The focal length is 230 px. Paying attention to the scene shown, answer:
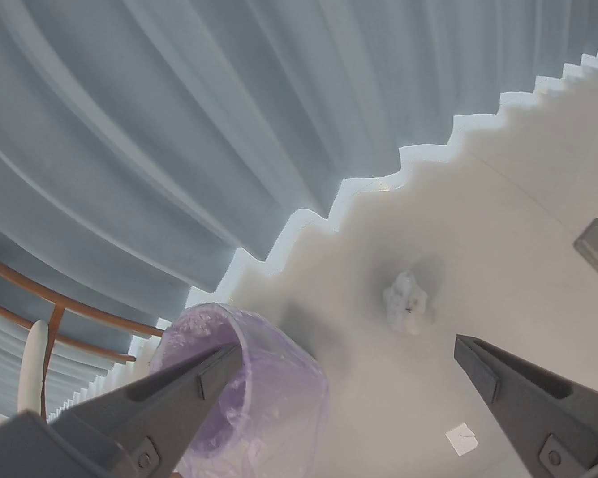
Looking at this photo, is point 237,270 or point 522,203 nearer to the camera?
point 522,203

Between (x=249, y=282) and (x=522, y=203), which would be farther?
(x=249, y=282)

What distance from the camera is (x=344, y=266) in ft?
1.793

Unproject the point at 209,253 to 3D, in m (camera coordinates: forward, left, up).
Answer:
(0.651, 0.253, -0.041)

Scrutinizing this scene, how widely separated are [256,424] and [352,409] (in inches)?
9.09

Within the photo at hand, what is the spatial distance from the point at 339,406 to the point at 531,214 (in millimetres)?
576

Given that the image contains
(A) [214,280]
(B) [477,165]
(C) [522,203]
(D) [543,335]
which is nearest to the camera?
(D) [543,335]

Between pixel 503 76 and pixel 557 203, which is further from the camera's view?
pixel 503 76

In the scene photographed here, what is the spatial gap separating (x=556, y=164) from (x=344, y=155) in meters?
0.567

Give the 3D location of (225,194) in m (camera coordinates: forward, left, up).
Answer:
(0.514, 0.165, 0.096)

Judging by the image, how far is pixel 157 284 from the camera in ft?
2.164

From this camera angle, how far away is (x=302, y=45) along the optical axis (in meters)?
0.358

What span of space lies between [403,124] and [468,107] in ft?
0.777

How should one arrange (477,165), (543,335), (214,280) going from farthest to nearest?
1. (214,280)
2. (477,165)
3. (543,335)

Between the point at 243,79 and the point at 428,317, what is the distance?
543mm

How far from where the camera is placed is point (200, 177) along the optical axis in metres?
0.463

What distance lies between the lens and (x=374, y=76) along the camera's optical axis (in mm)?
374

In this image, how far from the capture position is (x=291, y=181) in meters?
0.546

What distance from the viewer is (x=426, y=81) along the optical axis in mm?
414

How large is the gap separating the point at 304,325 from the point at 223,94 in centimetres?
50.7

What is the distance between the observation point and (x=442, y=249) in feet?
1.411

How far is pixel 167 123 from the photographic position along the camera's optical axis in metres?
0.386

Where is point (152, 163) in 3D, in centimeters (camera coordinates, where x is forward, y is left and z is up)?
(38.4, 26.9, 13.1)
